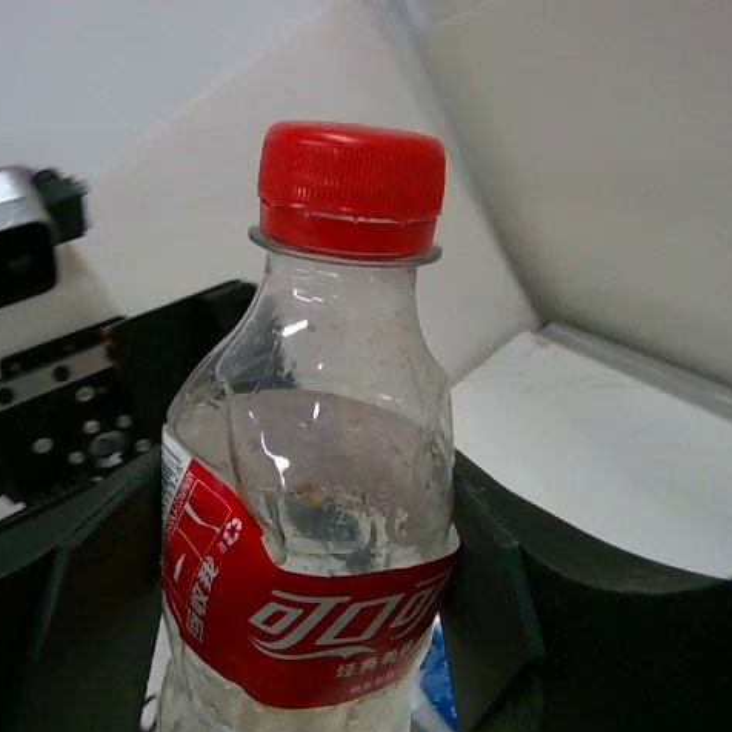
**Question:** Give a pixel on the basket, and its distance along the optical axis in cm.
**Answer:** I can't tell, because I don't see any basket.

